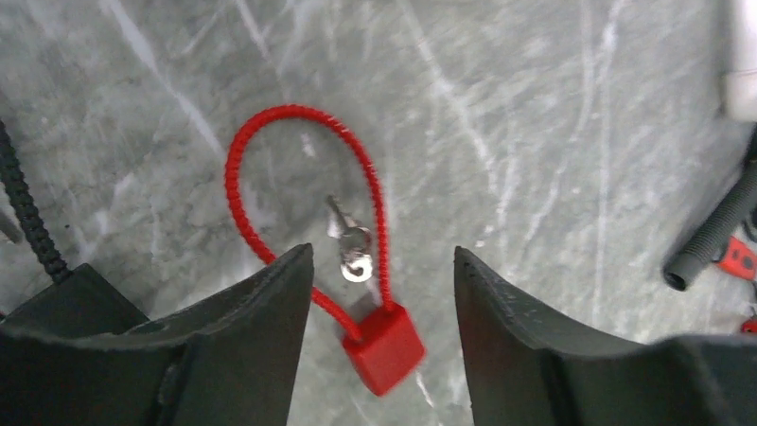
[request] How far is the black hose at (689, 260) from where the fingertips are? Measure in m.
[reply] Measured at the fingertips, my distance to the black hose at (689, 260) is 0.340 m.
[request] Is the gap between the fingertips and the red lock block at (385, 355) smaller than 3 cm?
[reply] no
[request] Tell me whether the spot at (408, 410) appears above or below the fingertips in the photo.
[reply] The spot at (408, 410) appears below the fingertips in the photo.
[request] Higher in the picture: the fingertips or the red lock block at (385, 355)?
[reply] The fingertips are higher in the picture.
